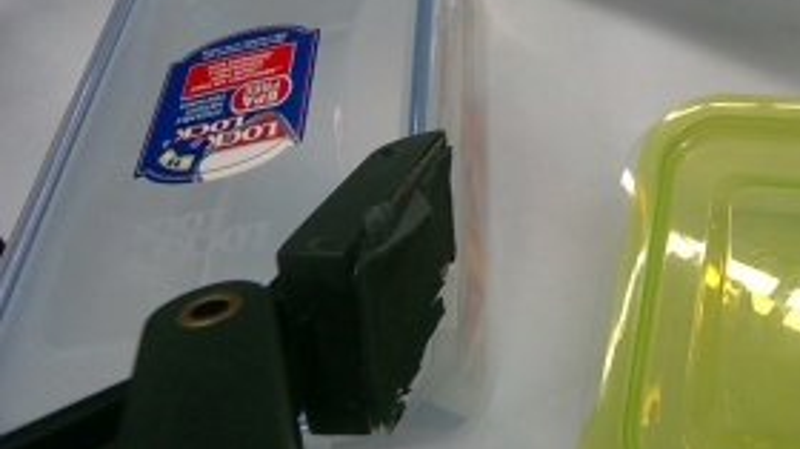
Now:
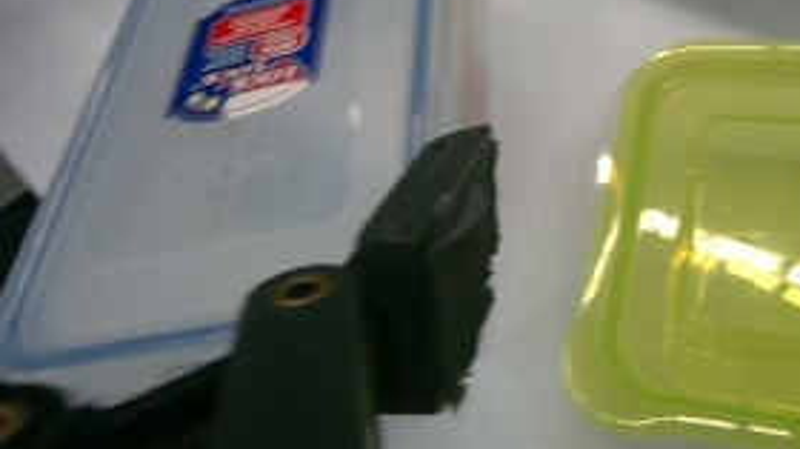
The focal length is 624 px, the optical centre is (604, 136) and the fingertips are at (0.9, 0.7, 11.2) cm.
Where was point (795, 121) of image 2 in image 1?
out of view
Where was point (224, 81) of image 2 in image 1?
[200, 136]
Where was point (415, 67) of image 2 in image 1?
[411, 125]
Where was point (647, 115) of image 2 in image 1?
[666, 176]
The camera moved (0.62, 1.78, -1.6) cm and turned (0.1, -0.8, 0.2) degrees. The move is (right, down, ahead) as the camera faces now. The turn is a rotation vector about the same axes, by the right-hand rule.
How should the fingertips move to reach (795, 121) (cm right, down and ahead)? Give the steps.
Match in image 1: out of view, so can't triangulate
Depth by eye ~ 17.7 cm
Right of the camera = (x - centre x) * depth / focal length = (795 - 604) * 17.7 / 624 = 5.4 cm
Down from the camera = (y - centre y) * depth / focal length = (121 - 136) * 17.7 / 624 = -0.4 cm
From the fingertips = (right, down, depth) - fingertips = (5.4, -0.4, 17.7) - (0.9, 0.7, 11.2) = (4.5, -1.1, 6.5) cm
Between the fingers? no
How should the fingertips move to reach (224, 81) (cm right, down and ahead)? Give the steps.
Match in image 1: (200, 136)
Lens distortion: small
Without the rotation = (200, 136) rotated by (-0.1, 0.8, -0.2) degrees = (212, 138)
Disparity in y = 138 - 81 = 57 px
Pixels from centre = 138 - 136 = 2 px
Depth = (focal length * move down - pixels from centre * move ahead) / disparity = (624 * 1.78 - 2 * (-1.6)) / 57 = (1110.72 - (-3.2)) / 57 = 1113.92 / 57 = 19.5 cm
Right of the camera = (x - centre x) * depth / focal length = (224 - 604) * 19.5 / 624 = -11.9 cm
Down from the camera = (y - centre y) * depth / focal length = (81 - 136) * 19.5 / 624 = -1.7 cm
From the fingertips = (right, down, depth) - fingertips = (-11.9, -1.7, 19.5) - (0.9, 0.7, 11.2) = (-12.8, -2.4, 8.3) cm
Between the fingers? no
